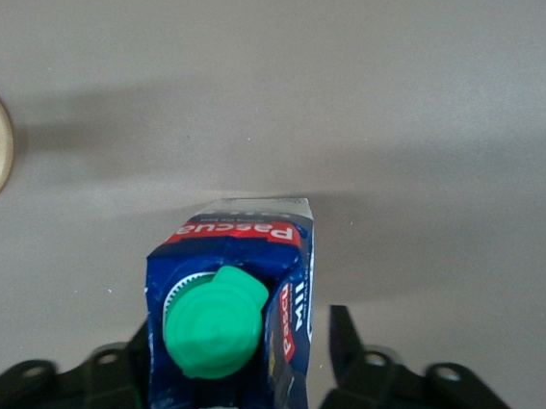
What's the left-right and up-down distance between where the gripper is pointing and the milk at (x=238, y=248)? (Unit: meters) Approximately 0.002 meters left and 0.047 meters up.
